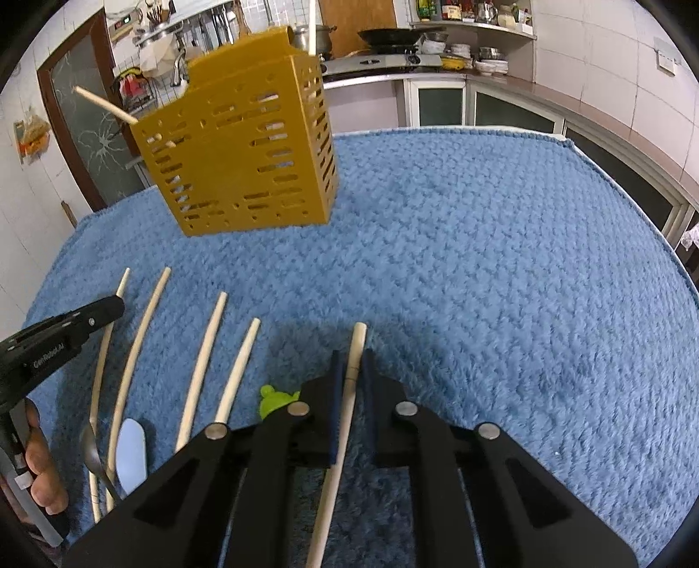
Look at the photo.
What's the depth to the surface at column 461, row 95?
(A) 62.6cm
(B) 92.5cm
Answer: (B)
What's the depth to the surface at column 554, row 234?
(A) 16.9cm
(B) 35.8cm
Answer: (A)
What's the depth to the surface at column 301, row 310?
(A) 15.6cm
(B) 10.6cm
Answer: (A)
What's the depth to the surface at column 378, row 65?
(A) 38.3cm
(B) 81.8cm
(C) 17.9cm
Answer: (B)
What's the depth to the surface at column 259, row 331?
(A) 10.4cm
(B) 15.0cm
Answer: (B)
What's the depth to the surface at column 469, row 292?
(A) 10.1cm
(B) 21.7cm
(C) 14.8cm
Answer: (C)
